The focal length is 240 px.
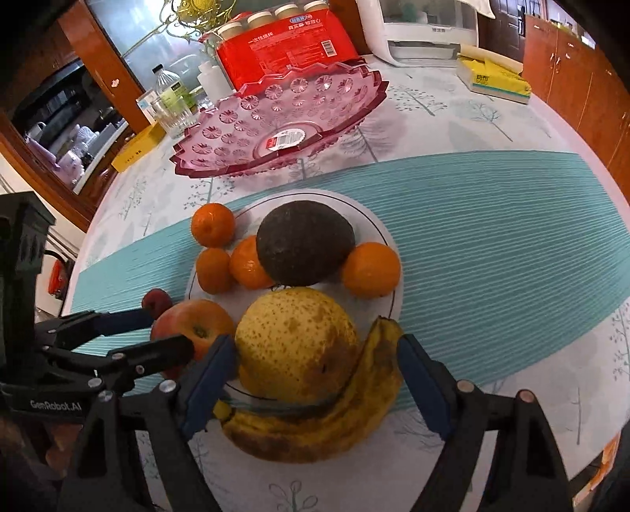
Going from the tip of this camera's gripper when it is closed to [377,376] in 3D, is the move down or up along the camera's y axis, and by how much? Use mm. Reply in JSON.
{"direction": "down", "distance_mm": 23}

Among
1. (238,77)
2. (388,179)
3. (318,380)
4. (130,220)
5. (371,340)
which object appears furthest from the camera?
(238,77)

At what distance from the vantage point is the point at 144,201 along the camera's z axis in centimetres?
34.2

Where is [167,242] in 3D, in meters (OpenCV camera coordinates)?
(-0.189, -0.036, 0.265)

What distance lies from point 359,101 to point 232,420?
33.7cm

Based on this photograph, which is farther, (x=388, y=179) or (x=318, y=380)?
(x=388, y=179)

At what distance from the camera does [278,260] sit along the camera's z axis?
142 millimetres

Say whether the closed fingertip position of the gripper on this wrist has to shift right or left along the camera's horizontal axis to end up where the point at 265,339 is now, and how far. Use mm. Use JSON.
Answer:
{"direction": "left", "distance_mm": 26}

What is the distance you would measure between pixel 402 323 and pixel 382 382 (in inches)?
2.02

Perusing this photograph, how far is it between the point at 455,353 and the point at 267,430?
0.133m

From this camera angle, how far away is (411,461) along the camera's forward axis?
11.5cm

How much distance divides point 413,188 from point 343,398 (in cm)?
19.0

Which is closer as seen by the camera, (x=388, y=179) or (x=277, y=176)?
(x=388, y=179)

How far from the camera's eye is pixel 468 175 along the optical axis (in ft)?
0.653

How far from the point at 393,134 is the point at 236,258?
23.4cm

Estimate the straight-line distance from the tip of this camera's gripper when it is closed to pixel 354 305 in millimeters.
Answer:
55

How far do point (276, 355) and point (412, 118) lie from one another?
0.326 meters

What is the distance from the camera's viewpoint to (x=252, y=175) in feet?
0.899

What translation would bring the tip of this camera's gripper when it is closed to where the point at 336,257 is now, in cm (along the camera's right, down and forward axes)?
(1.2, -4.5, 2.0)

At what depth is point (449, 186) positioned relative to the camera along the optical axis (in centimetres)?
20.0

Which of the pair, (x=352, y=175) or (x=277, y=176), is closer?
(x=352, y=175)

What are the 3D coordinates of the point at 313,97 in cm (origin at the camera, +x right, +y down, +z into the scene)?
(-0.3, -26.2, 29.3)

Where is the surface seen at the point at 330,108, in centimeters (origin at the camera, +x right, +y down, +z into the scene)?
(2.0, -22.8, 28.1)

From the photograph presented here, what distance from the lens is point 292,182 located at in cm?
24.9

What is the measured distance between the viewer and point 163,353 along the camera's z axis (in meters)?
0.107

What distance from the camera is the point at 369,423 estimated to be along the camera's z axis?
0.382ft

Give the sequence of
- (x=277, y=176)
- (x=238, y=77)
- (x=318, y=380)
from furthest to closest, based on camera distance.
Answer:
(x=238, y=77) → (x=277, y=176) → (x=318, y=380)
